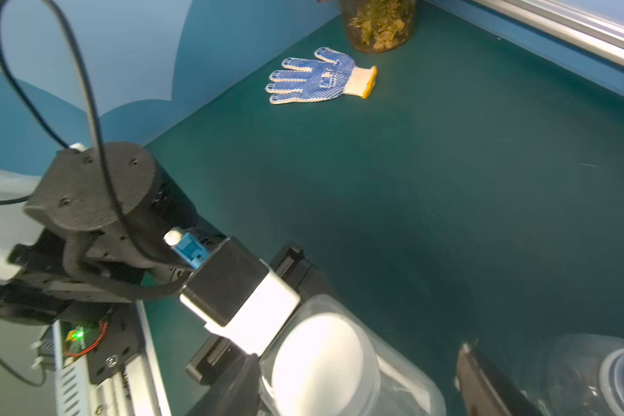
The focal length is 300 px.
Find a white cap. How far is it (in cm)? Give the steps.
Position in the image: (325, 376)
Edges: (272, 387), (377, 367)
Size in pixels = √((377 − 272)² + (387 − 367)²) = 107 px
Physical size ≈ 3.8 cm
Distance = focal length × physical size / size in pixels = 300 × 3.8 / 107 = 10.7 cm
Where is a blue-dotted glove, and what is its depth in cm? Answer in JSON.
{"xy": [313, 80], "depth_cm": 59.9}
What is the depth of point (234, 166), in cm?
53.3
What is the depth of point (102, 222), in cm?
18.3
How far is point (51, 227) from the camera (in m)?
0.192
